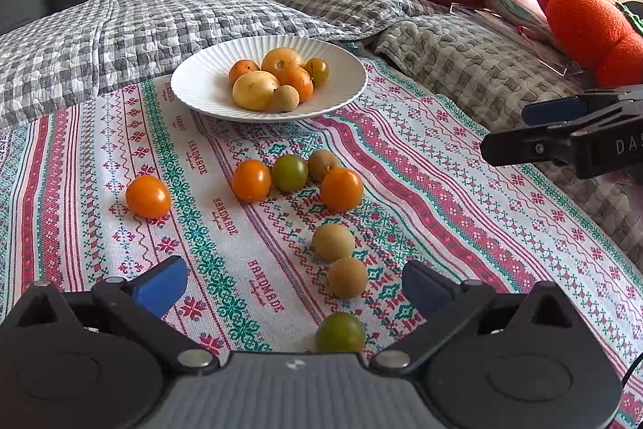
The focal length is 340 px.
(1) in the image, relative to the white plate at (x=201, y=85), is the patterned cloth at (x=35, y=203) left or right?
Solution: Left.
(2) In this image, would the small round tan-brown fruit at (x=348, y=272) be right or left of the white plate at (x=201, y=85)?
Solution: Right.
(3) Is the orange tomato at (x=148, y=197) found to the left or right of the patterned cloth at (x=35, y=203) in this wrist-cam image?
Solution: Right.
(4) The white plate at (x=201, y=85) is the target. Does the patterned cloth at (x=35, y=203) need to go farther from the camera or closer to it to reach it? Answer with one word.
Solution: Farther.
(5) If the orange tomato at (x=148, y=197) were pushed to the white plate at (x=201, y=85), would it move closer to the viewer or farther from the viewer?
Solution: Farther.
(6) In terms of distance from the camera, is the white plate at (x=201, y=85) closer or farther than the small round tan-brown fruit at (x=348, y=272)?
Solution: Farther.
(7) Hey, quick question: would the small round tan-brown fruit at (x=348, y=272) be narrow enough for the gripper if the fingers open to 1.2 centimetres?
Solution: No.
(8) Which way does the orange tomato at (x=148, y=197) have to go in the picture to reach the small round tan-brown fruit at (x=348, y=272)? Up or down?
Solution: Down.
